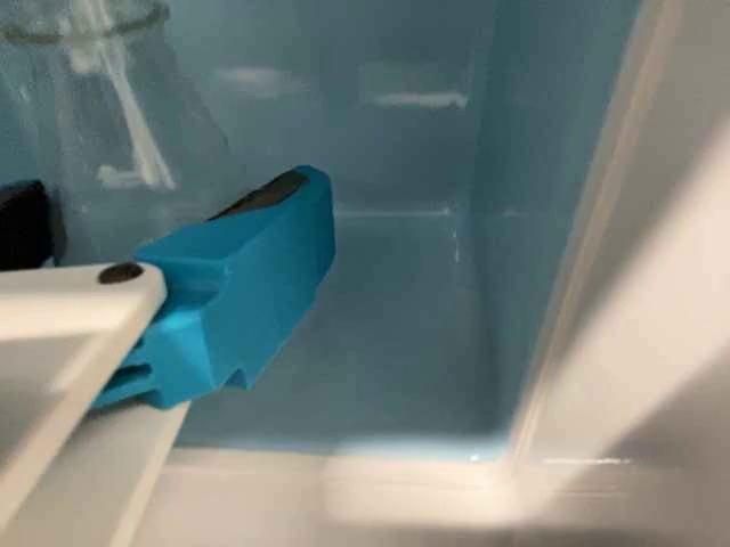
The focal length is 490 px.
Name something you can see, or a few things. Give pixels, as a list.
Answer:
- flask [108, 125]

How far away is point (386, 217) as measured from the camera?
21.3 cm
